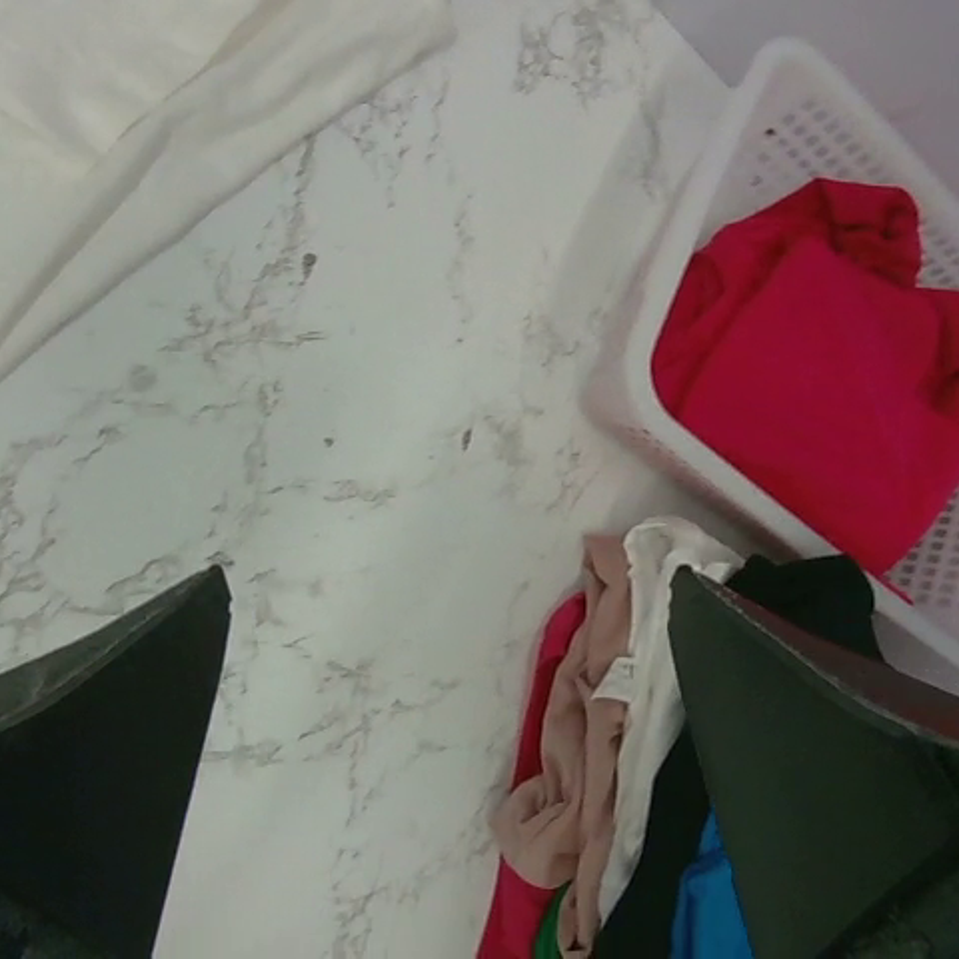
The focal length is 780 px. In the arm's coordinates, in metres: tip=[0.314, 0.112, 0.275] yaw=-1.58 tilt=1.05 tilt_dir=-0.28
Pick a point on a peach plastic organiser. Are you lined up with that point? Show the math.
Peach plastic organiser: pixel (794, 124)
Going straight down, the gripper lands at: (227, 587)
Offset right in the image ~ 0.309 m
Offset up in the image ~ 0.271 m
Image right, in the arm's axes = (cos(yaw), sin(yaw)) = (cos(-1.58), sin(-1.58)) = (-0.009, -1.000)
Image up, in the arm's axes = (-sin(yaw), cos(yaw)) = (1.000, -0.009)
Move = offset right * image right + offset up * image up = 0.309 * (-0.009, -1.000) + 0.271 * (1.000, -0.009) = (0.268, -0.311) m
Target = tip + move = (0.314, 0.112) + (0.268, -0.311) = (0.582, -0.199) m
Distance to move = sqrt(0.268**2 + (-0.311)**2) = 0.411 m
Lined up (within 0.02 m)? 0.411 >= 0.02, so no
